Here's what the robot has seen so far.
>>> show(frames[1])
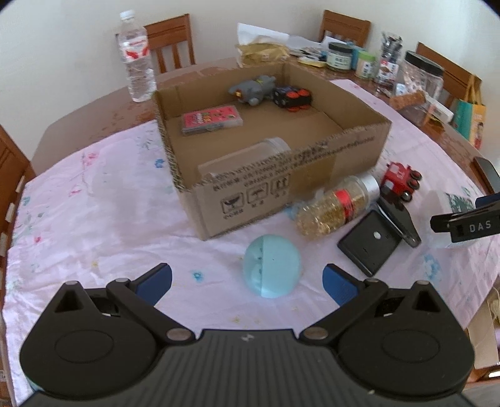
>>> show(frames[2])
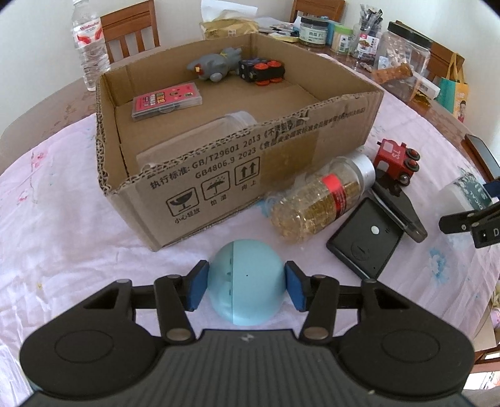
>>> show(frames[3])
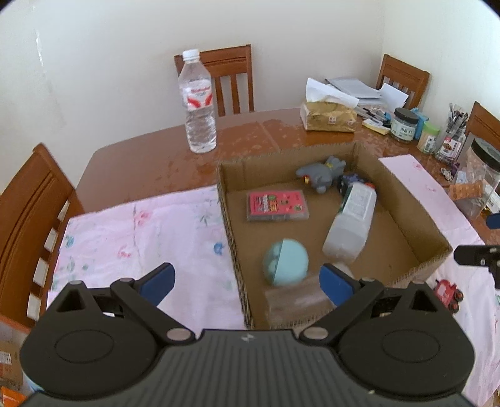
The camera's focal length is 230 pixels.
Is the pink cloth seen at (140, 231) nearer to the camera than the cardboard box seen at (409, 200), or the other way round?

The cardboard box.

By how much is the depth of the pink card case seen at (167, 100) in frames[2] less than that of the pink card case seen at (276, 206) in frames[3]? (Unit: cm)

7.9 cm.

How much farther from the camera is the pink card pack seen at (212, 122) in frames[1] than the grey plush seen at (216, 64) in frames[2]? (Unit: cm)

5.3 cm.

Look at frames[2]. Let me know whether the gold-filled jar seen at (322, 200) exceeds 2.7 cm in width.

Yes.

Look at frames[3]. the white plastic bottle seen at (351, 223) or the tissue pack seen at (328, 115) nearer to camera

The white plastic bottle.

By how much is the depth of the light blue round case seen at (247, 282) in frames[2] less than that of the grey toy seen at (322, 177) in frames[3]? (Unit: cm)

19.9 cm.

